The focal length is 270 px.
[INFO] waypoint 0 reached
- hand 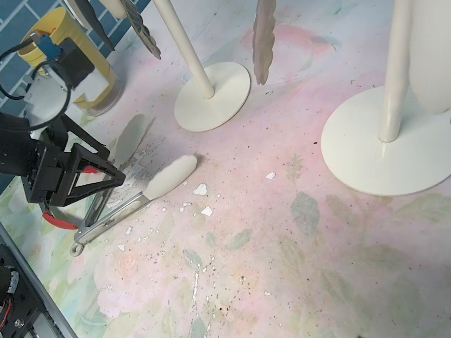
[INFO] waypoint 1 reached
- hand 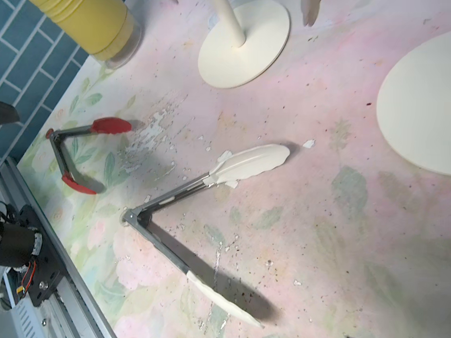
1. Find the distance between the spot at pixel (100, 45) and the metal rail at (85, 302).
~41.3 cm.
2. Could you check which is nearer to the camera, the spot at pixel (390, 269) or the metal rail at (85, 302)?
The spot at pixel (390, 269).
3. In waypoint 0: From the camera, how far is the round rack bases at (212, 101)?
~46.8 cm.
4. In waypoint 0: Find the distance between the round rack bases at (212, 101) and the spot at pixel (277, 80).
~10.7 cm.
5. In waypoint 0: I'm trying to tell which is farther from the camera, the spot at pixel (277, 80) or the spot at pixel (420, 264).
The spot at pixel (277, 80).
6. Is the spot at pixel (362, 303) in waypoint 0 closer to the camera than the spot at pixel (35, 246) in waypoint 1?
Yes.
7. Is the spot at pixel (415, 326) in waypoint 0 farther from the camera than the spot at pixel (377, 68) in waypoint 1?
No.
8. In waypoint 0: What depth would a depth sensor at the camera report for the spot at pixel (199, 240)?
~34.8 cm.
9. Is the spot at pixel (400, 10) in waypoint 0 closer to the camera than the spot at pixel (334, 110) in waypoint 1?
Yes.
